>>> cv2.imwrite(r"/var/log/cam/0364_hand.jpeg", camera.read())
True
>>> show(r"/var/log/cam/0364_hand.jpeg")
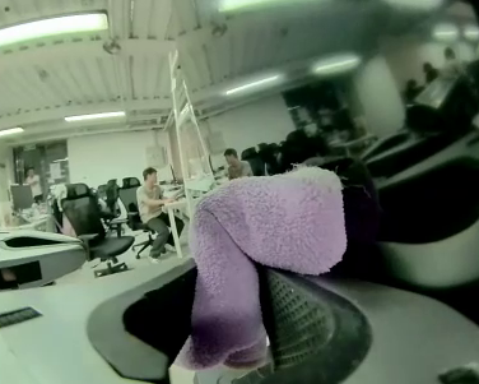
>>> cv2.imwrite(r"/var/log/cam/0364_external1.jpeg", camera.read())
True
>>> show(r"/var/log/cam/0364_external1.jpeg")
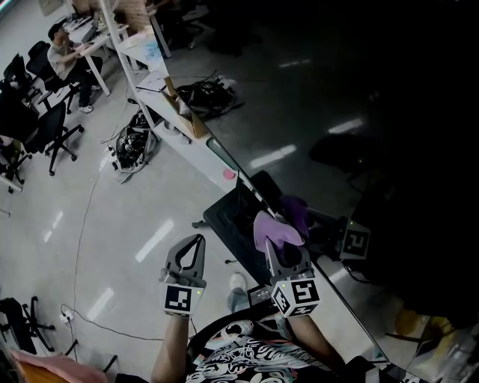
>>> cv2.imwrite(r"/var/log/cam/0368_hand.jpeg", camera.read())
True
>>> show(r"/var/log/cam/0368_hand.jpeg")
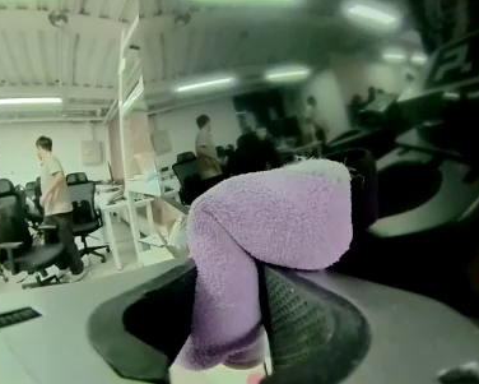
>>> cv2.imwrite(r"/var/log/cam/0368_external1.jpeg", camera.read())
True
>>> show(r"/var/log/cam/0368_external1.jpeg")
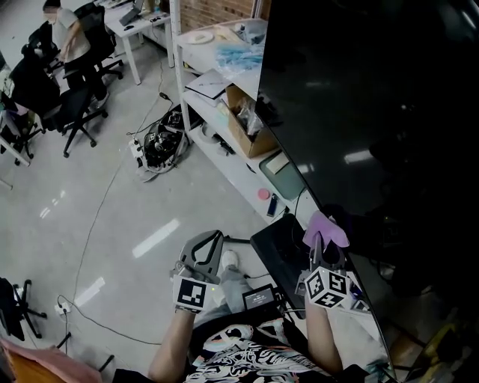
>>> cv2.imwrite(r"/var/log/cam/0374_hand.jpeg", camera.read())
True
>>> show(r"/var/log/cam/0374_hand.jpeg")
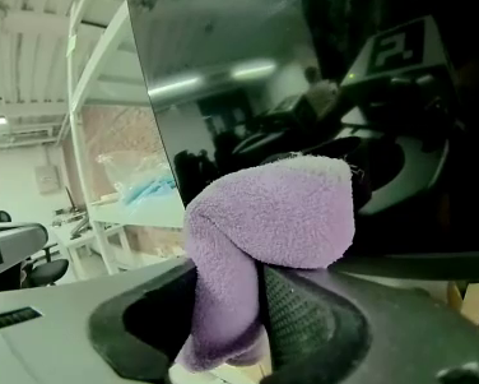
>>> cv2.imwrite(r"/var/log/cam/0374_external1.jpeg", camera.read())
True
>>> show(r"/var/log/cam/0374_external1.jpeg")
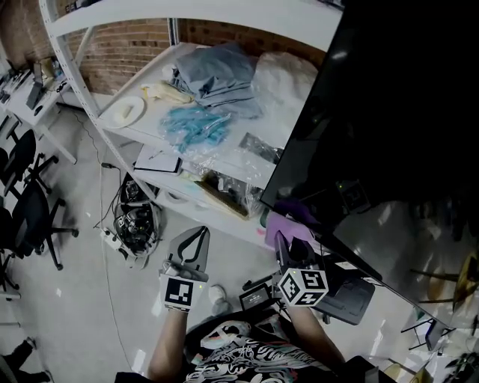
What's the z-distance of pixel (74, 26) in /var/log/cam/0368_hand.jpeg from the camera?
Looks like 1.31 m.
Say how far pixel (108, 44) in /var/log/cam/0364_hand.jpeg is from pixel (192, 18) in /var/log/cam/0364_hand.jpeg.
My estimate is 1.16 m.
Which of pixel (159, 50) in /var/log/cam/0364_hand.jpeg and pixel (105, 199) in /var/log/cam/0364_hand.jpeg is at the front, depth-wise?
Pixel (159, 50) in /var/log/cam/0364_hand.jpeg is nearer.
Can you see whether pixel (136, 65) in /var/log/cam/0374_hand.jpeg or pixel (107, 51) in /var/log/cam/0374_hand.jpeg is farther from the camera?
That's pixel (136, 65) in /var/log/cam/0374_hand.jpeg.
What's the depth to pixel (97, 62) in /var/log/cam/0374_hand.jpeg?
Roughly 0.40 m from the viewpoint.
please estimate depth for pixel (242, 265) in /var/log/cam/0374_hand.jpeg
Looks like 0.10 m.
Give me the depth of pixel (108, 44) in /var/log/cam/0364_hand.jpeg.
The camera is 1.52 m from pixel (108, 44) in /var/log/cam/0364_hand.jpeg.
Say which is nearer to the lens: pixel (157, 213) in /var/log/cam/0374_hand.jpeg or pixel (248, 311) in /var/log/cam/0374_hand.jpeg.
Should be pixel (248, 311) in /var/log/cam/0374_hand.jpeg.
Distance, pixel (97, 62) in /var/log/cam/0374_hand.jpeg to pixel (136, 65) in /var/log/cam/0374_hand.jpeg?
Around 0.14 m, point to point.
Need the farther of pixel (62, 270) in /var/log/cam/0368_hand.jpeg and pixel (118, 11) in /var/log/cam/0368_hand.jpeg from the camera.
Pixel (62, 270) in /var/log/cam/0368_hand.jpeg is further away.
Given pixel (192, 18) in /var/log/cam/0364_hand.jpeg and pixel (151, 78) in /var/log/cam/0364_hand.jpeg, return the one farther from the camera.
Pixel (151, 78) in /var/log/cam/0364_hand.jpeg sits farther back.
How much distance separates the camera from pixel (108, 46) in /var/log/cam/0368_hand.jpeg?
Pixel (108, 46) in /var/log/cam/0368_hand.jpeg sits about 2.09 m away.
